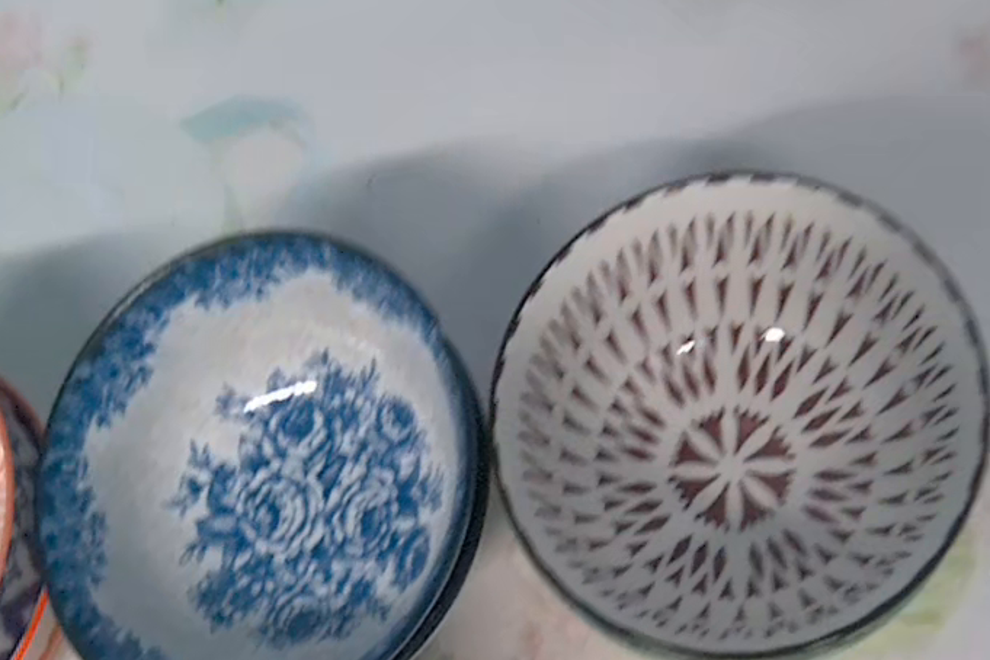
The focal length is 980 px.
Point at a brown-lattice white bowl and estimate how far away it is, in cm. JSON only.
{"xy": [737, 419], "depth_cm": 27.8}
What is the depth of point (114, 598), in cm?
25.9
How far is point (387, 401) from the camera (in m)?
0.286
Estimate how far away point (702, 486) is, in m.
0.274
